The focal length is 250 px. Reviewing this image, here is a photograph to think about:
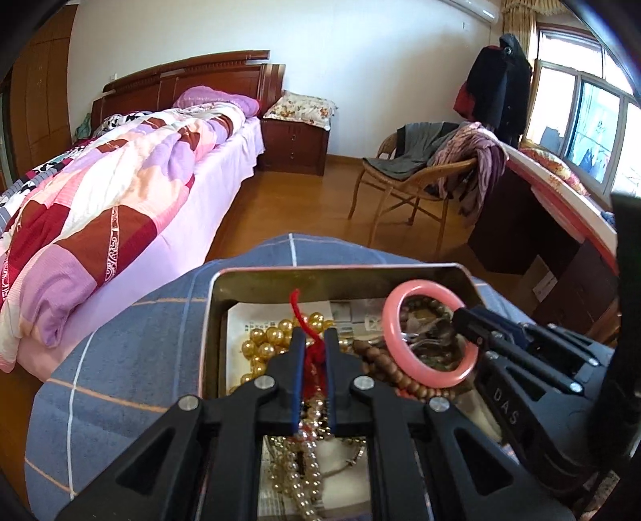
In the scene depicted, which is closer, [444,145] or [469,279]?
[469,279]

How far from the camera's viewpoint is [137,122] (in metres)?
0.91

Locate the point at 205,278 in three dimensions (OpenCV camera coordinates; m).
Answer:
(-0.095, 0.005, 0.202)

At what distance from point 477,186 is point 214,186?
3.446 feet

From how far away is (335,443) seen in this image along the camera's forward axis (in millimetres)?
122

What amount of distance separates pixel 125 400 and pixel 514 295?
1.73 meters

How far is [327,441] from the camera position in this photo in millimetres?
123

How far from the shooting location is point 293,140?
1656 millimetres

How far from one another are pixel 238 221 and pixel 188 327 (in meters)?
1.26

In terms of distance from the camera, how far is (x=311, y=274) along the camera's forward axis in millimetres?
167

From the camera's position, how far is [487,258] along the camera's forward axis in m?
1.24

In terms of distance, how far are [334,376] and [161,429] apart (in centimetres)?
6.2

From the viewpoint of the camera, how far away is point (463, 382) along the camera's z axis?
6.03 inches

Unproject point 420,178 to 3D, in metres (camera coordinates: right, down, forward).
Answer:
(0.424, -0.371, 0.852)

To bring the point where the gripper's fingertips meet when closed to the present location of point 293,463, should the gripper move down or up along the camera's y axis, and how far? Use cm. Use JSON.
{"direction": "down", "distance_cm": 6.2}

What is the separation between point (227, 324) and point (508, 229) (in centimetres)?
148.7

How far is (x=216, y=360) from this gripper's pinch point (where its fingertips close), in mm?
63

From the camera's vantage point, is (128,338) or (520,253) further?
(520,253)

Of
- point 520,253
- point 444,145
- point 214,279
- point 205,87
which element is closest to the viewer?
point 214,279

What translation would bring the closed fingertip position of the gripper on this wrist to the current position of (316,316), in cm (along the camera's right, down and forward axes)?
(0.3, -0.4, 3.8)

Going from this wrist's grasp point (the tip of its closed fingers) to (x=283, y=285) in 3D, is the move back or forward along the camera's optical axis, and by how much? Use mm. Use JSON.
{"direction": "forward", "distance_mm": 42}

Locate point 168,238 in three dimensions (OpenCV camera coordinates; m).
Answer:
(-0.387, -0.093, 0.573)

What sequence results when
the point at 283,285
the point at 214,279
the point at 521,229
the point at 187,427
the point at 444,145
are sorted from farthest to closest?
the point at 521,229 → the point at 444,145 → the point at 283,285 → the point at 214,279 → the point at 187,427

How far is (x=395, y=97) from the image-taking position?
1.67m

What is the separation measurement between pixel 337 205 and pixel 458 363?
1.51 m

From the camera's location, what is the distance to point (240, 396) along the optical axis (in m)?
0.07

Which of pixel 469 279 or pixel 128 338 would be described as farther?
pixel 469 279
